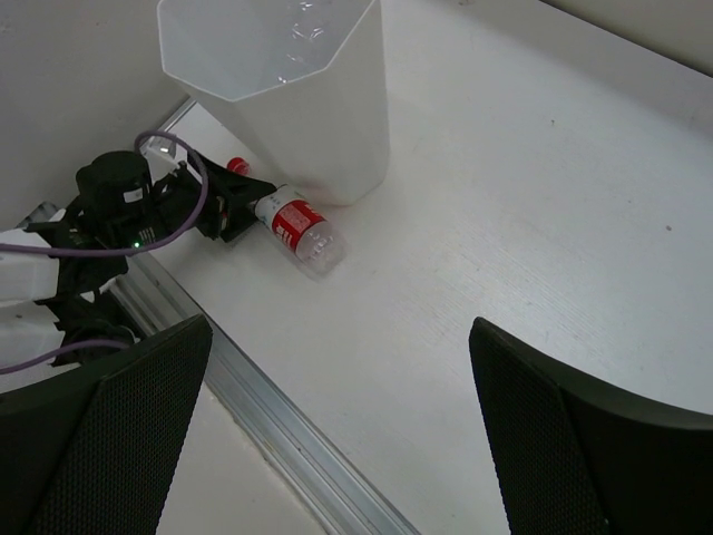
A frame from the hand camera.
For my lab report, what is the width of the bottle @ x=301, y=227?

about 6.1 centimeters

